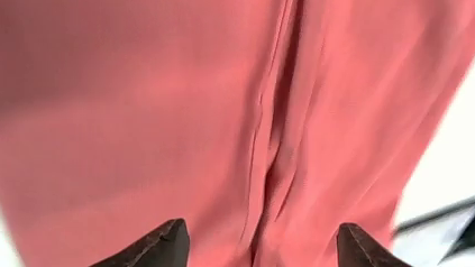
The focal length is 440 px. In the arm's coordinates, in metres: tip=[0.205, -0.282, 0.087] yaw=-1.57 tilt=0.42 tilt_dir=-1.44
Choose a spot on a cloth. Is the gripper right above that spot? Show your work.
Cloth: pixel (244, 73)
Where the gripper would land: (197, 104)
Offset right in the image ≈ 0.023 m
Offset up in the image ≈ 0.011 m
Image right, in the arm's axes = (cos(yaw), sin(yaw)) = (cos(-1.57), sin(-1.57)) = (0.001, -1.000)
Image up, in the arm's axes = (-sin(yaw), cos(yaw)) = (1.000, 0.001)
Move = offset right · image right + offset up · image up = 0.023 · (0.001, -1.000) + 0.011 · (1.000, 0.001) = (0.011, -0.023) m
Goal = tip + move = (0.205, -0.282) + (0.011, -0.023) = (0.216, -0.305) m
Distance to move = √(0.011² + (-0.023)²) = 0.025 m
Lined up (within 0.02 m)? 0.025 ≥ 0.02, so no
